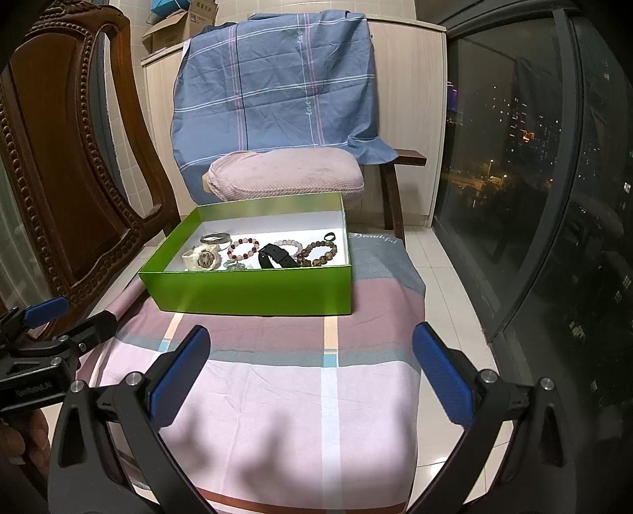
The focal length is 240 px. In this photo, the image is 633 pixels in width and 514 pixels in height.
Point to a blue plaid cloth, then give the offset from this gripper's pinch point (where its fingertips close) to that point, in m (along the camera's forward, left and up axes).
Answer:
(277,91), offset (0.752, 0.158, 0.763)

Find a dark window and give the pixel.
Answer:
[534,158]

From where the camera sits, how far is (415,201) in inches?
46.78

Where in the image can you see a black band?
(277, 255)

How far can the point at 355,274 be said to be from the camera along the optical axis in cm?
33.5

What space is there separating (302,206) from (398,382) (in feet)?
1.036

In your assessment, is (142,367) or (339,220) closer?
(142,367)

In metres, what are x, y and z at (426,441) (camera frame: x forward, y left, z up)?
(0.429, -0.283, -0.461)

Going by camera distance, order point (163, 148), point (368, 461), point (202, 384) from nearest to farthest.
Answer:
point (368, 461), point (202, 384), point (163, 148)

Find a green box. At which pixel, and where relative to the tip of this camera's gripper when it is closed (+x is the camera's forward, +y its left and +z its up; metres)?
(253, 291), offset (0.134, 0.067, -0.001)

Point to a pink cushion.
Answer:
(285, 176)

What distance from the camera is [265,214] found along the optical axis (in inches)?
16.86

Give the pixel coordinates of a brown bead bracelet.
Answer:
[319,253]

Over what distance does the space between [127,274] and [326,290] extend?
1.277 m

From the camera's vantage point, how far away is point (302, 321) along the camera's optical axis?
0.279 meters

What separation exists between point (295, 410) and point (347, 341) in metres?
0.094

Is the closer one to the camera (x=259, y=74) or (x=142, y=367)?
(x=142, y=367)

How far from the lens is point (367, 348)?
239mm

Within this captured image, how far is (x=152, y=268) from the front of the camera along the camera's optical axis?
0.292m

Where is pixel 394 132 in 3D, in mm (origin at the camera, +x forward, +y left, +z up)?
(980, -378, 580)

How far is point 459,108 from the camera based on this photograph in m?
0.823

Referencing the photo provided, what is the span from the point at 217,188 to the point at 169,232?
0.167 metres

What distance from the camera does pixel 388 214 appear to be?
3.769 feet
